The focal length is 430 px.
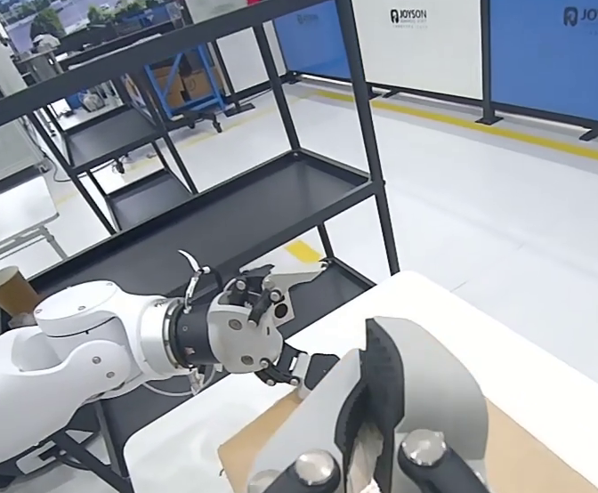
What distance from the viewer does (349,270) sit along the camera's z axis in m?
1.21

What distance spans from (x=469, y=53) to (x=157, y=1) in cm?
270.8

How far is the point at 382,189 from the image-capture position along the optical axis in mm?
928

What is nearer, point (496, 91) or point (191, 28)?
point (191, 28)

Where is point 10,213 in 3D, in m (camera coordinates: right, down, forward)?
(-1.121, -0.109, 1.949)

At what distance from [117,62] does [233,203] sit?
0.42 m

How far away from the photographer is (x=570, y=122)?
2.32 metres

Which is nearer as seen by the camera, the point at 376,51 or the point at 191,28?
the point at 191,28

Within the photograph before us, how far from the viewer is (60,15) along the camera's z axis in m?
4.01

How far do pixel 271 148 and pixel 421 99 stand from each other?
1.22 m

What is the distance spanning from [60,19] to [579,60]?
3.87m

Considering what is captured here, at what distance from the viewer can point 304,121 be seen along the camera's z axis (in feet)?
11.63

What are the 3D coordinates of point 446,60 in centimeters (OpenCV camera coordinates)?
(96.4, -121.1, 291.6)

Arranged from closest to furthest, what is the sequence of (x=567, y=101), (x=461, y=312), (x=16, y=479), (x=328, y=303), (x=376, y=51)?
1. (x=461, y=312)
2. (x=328, y=303)
3. (x=16, y=479)
4. (x=567, y=101)
5. (x=376, y=51)

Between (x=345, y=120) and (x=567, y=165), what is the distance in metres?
1.68

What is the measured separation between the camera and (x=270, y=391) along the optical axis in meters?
0.67

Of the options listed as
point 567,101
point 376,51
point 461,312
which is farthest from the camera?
point 376,51

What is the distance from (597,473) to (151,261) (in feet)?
2.76

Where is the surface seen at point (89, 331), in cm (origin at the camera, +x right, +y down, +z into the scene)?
(-18.8, 8.2, 42.5)

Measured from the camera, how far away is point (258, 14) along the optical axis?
75.5 centimetres

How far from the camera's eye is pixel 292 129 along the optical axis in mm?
1223

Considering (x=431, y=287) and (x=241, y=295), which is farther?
(x=431, y=287)

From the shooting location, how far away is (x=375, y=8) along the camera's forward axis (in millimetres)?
3262
